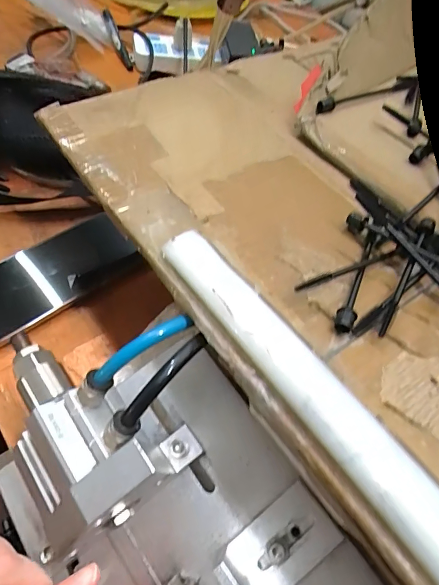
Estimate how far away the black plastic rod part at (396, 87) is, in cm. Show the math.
Endpoints: (318, 101), (416, 89)
Physical span ≈ 8.3 cm
Span in the image = sqrt((416 - 318)^2 + (101 - 89)^2) = 99 px
Focal length ≈ 410 px
Distance from the camera = focal length * physical span / span in the image = 410 * 8.3 / 99 = 34.4 cm
